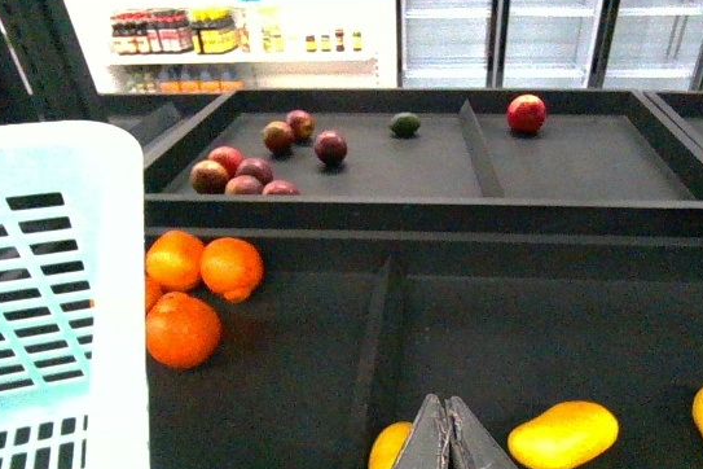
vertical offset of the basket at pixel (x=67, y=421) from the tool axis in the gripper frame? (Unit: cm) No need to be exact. down by 19
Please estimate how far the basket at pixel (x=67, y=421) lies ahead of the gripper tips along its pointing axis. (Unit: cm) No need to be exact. 20
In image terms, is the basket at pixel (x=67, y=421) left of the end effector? Yes.
